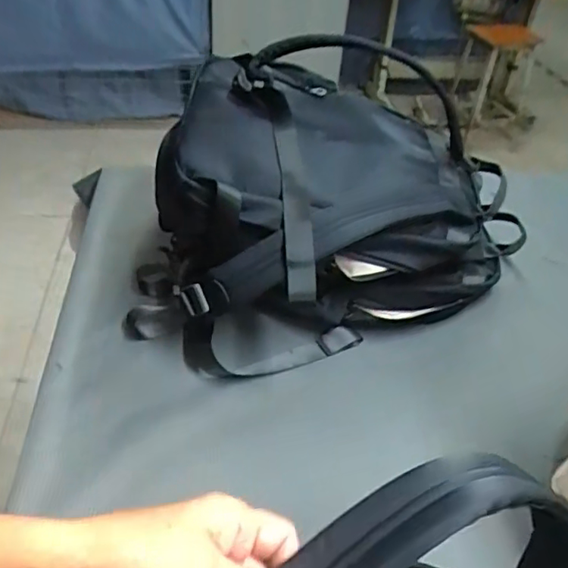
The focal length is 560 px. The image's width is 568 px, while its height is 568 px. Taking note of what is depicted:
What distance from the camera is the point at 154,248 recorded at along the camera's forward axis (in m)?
0.681

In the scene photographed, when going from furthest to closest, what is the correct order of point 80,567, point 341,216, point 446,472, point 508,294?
point 508,294
point 341,216
point 446,472
point 80,567

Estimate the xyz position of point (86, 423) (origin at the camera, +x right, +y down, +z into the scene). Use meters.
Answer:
(-0.185, 0.131, 0.528)

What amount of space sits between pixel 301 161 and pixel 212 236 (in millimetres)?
124

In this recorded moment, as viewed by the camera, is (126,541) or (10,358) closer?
(126,541)

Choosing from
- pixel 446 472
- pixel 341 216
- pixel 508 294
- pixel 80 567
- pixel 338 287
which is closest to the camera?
pixel 80 567

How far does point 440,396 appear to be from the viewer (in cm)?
58.9

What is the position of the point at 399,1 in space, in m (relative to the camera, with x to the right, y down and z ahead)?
(0.522, -1.278, 2.548)

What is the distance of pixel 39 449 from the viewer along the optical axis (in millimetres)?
507

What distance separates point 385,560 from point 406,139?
0.567m

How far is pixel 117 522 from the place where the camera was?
25.7 cm

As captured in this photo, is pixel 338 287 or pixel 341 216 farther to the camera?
pixel 338 287

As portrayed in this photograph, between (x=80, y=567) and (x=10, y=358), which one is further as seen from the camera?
(x=10, y=358)

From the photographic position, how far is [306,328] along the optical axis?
0.624 meters

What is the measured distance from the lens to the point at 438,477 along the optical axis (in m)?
0.285

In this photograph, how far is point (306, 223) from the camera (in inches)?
20.81

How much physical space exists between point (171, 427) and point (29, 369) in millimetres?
1450

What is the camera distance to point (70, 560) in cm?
24.4

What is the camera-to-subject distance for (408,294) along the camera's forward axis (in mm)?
640

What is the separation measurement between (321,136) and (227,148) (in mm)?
110

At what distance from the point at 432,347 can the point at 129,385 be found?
0.330 meters

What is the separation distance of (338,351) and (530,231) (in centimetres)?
40.0

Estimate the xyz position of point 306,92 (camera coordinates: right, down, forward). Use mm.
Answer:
(30, -254, 746)
